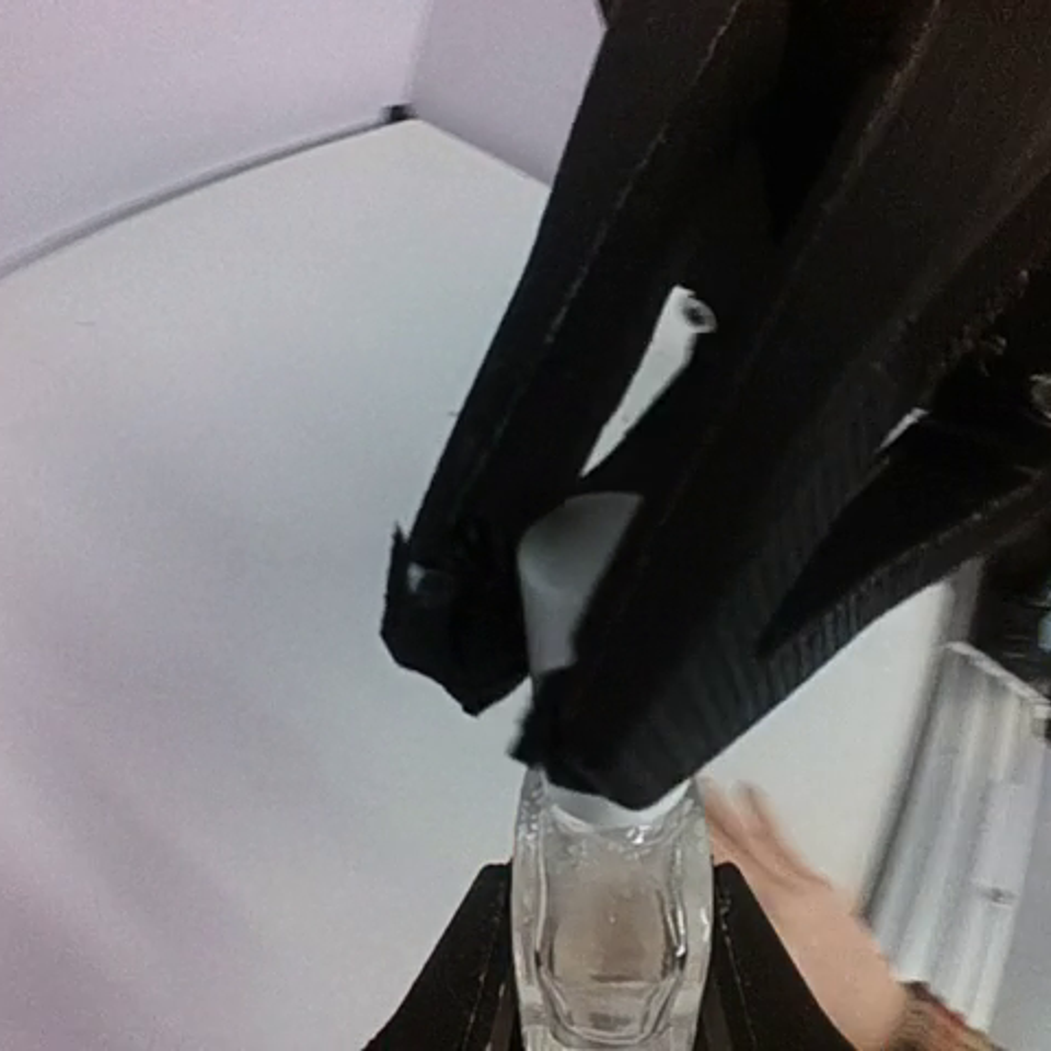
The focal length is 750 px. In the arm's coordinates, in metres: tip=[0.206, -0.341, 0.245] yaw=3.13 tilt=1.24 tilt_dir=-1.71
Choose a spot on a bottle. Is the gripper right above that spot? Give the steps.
Bottle: pixel (614, 881)
Spot straight below the gripper: (618, 889)
Gap right in the image ≈ -0.009 m
Gap up in the image ≈ -0.006 m
Image right, in the arm's axes = (cos(yaw), sin(yaw)) = (cos(3.13), sin(3.13)) = (-1.000, 0.012)
Image up, in the arm's axes = (-sin(yaw), cos(yaw)) = (-0.012, -1.000)
Move = gap right × image right + gap up × image up = -0.009 × (-1.000, 0.012) + (-0.006) × (-0.012, -1.000) = (0.009, 0.006) m
New position = tip + move = (0.206, -0.341) + (0.009, 0.006) = (0.215, -0.335) m
Distance to move = √(0.009² + 0.006²) = 0.011 m
Lined up (within 0.02 m)? 0.011 < 0.02, so yes
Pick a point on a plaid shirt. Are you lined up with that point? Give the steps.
Plaid shirt: pixel (925, 1019)
Spot straight below the gripper: (618, 889)
Gap right in the image ≈ 0.213 m
Gap up in the image ≈ -0.009 m
Image right, in the arm's axes = (cos(yaw), sin(yaw)) = (cos(3.13), sin(3.13)) = (-1.000, 0.012)
Image up, in the arm's axes = (-sin(yaw), cos(yaw)) = (-0.012, -1.000)
Move = gap right × image right + gap up × image up = 0.213 × (-1.000, 0.012) + (-0.009) × (-0.012, -1.000) = (-0.213, 0.012) m
New position = tip + move = (0.206, -0.341) + (-0.213, 0.012) = (-0.007, -0.329) m
Distance to move = √((-0.213)² + 0.012²) = 0.213 m
Lined up (within 0.02 m)? 0.213 ≥ 0.02, so no
